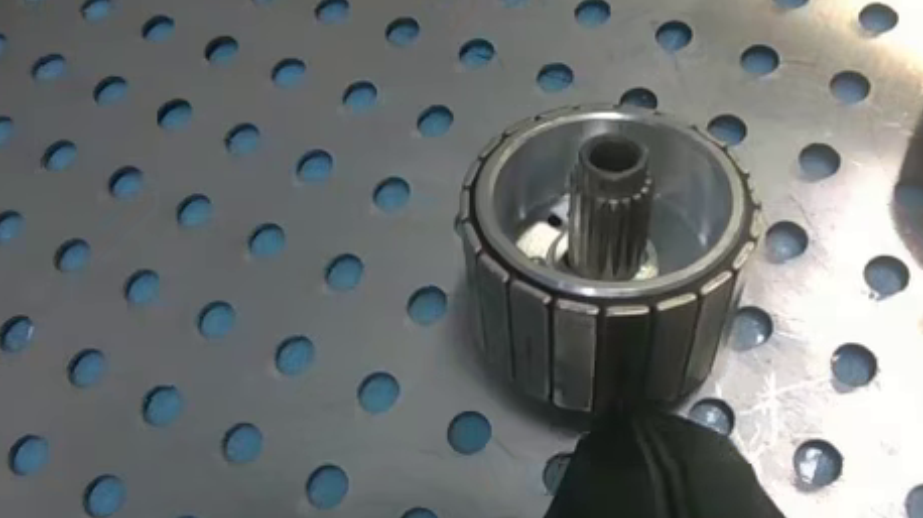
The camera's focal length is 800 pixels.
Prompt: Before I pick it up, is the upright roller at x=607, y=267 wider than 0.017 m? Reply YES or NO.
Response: YES

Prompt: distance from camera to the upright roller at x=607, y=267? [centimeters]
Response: 10.4

